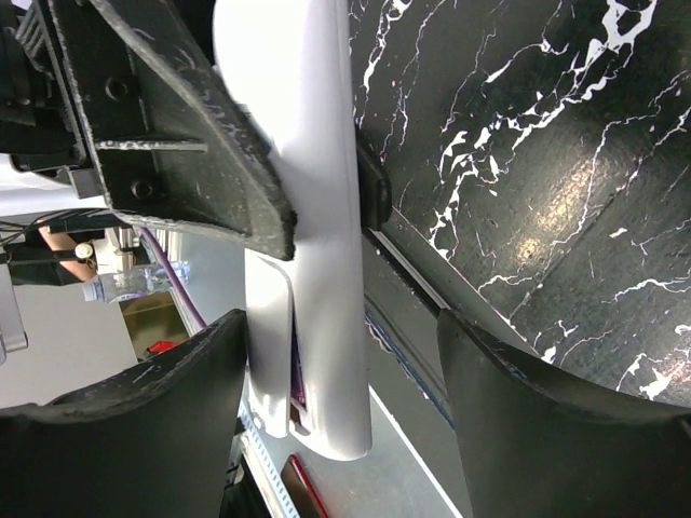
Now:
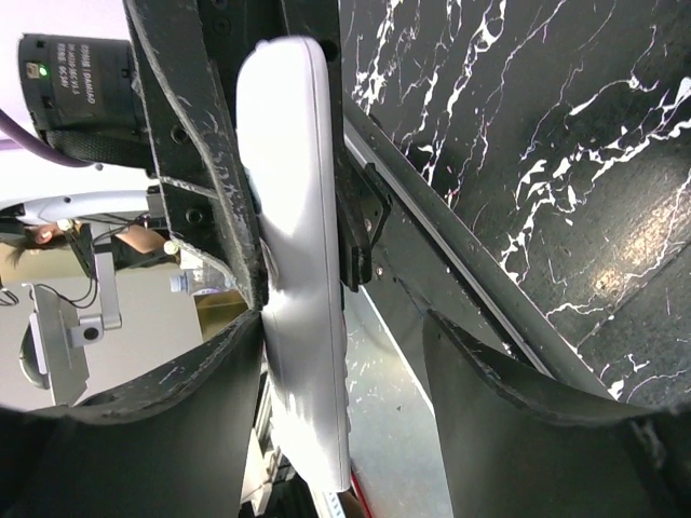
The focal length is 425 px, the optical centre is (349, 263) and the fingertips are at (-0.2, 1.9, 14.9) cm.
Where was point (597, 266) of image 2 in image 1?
[523, 235]
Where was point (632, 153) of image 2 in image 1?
[548, 119]
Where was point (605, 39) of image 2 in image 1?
[515, 2]
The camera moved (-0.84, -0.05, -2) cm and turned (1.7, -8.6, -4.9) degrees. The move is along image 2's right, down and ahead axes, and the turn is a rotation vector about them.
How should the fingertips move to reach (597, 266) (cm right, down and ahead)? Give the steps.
Match in image 1: (523, 235)
Lens distortion: small
Corrected for the turn = (523, 235) rotated by (-1.7, 8.6, 4.9) degrees = (604, 265)
Parallax in x = 604 − 597 = 7 px, too small to triangulate
Depth ≈ 26.2 cm
Right of the camera ≈ 15.5 cm
Down from the camera ≈ 0.2 cm
From the fingertips = (right, down, depth) − fingertips = (15.5, 0.2, 26.2) − (-0.2, 1.9, 14.9) = (15.7, -1.7, 11.3) cm
Between the fingers? no
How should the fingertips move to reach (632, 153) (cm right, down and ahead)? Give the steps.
Match in image 1: (548, 119)
Lens distortion: small
Corrected for the turn = (548, 119) rotated by (-1.7, 8.6, 4.9) degrees = (642, 142)
Parallax in y = 142 − 153 = -11 px
Pixels from centre = 142 − 263 = -121 px
Depth = (focal length × move down − pixels from centre × move ahead) / parallax = (425 × (-0.05) − (-121) × (-2)) / (-11) = (-21.25 − 242) / (-11) = -263.25 / (-11) = 23.9 cm
Right of the camera ≈ 16.1 cm
Down from the camera ≈ -6.3 cm
From the fingertips = (right, down, depth) − fingertips = (16.1, -6.3, 23.9) − (-0.2, 1.9, 14.9) = (16.3, -8.2, 9.0) cm
Between the fingers? no
